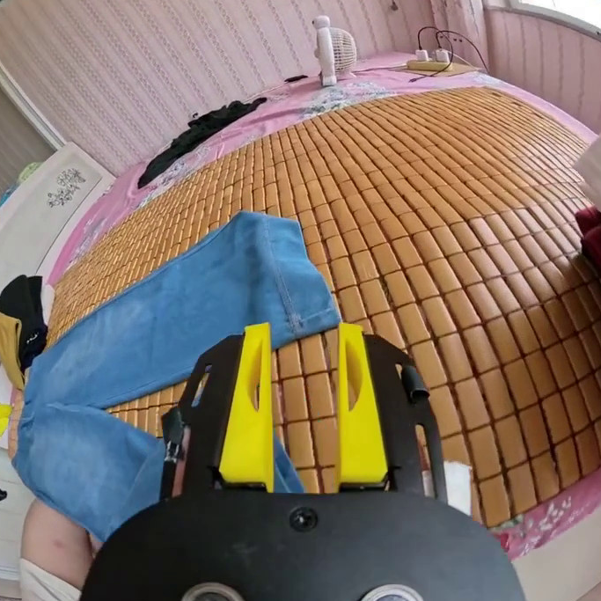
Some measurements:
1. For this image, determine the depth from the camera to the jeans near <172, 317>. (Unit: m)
The jeans near <172, 317> sits about 0.336 m away.
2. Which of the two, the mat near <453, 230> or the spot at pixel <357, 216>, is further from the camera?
The spot at pixel <357, 216>.
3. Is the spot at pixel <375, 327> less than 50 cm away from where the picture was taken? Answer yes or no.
Yes.
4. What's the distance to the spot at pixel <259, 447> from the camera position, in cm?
I'd estimate 6.1 cm.
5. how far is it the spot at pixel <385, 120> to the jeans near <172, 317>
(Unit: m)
The distance is about 0.594 m.
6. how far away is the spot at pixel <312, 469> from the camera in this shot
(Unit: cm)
The depth is 17.6 cm.
